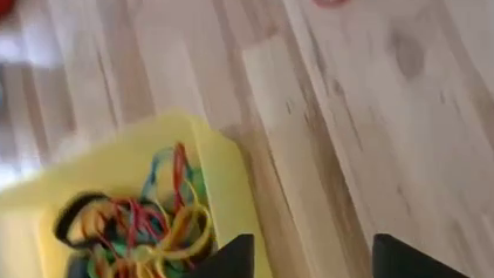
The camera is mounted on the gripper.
The camera sees the yellow bin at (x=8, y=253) at a depth of 13.6 inches.
Seen from the wrist camera, the yellow bin is offset from the fingertips by 10.5 inches left.
